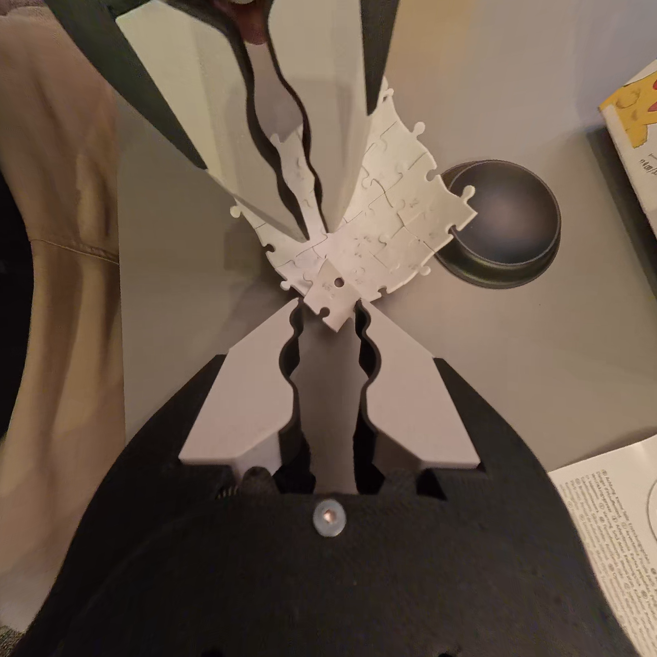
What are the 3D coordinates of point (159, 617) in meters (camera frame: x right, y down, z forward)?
(-0.024, 0.041, 0.039)

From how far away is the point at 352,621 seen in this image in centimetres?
3.9

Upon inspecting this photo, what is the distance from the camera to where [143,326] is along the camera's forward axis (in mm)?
161

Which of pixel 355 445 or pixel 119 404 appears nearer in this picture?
pixel 355 445

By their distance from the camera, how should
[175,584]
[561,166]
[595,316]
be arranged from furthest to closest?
[561,166]
[595,316]
[175,584]

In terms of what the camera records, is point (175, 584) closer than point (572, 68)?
Yes

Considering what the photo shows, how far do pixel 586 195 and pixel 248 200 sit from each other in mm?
226

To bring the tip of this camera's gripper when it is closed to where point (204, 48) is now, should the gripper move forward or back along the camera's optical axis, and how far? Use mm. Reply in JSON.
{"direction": "back", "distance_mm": 73}

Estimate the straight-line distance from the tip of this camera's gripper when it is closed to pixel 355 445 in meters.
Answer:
0.080

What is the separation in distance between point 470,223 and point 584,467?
153mm

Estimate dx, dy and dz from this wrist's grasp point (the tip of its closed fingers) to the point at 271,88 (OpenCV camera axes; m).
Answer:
(-0.041, -0.157, 0.045)

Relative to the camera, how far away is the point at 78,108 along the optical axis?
209 mm

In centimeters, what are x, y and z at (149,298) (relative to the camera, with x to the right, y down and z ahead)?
(-10.7, -1.8, 16.4)

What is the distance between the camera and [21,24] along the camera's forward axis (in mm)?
210

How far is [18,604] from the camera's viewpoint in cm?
15.7

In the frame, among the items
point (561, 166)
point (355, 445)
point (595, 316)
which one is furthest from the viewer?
point (561, 166)

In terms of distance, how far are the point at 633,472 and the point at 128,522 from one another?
0.233m

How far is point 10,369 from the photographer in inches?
6.19

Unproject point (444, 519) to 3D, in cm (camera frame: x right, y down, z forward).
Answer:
(2.1, 3.4, 5.0)

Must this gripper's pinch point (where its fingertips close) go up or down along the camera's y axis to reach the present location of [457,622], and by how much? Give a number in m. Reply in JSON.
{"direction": "down", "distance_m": 0.056}

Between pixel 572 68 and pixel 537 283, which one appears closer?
pixel 537 283

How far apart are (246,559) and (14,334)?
206mm

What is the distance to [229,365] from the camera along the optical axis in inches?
3.51

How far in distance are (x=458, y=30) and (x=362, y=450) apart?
12.41 inches

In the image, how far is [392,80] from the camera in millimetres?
203

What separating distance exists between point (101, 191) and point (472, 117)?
28.3 cm

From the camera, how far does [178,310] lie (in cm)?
16.4
